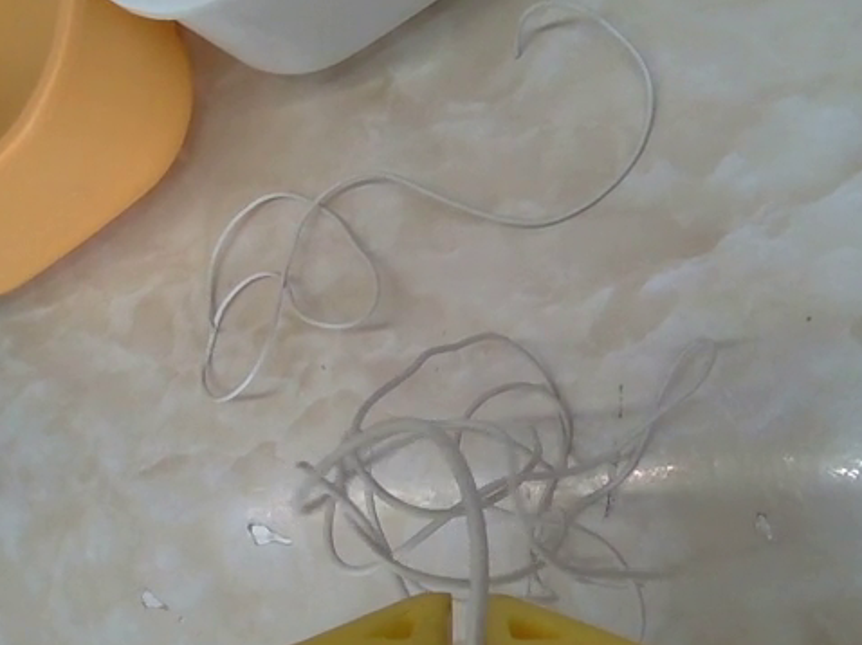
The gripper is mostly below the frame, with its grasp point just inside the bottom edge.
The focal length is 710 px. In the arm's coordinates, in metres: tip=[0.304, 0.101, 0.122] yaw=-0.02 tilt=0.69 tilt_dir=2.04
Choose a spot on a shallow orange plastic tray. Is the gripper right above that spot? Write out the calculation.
Shallow orange plastic tray: pixel (35, 101)
Spot straight below the gripper: (606, 541)
Offset right in the picture ≈ -0.139 m
Offset up in the picture ≈ 0.121 m
Picture right, in the arm's axes = (cos(yaw), sin(yaw)) = (cos(-0.02), sin(-0.02)) = (1.000, -0.020)
Picture up, in the arm's axes = (-sin(yaw), cos(yaw)) = (0.020, 1.000)
Move = offset right * picture right + offset up * picture up = -0.139 * (1.000, -0.020) + 0.121 * (0.020, 1.000) = (-0.137, 0.124) m
Target = tip + move = (0.304, 0.101) + (-0.137, 0.124) = (0.167, 0.225) m
Length of the move = sqrt((-0.137)^2 + 0.124^2) = 0.185 m
Lined up (within 0.02 m)? 0.185 >= 0.02, so no
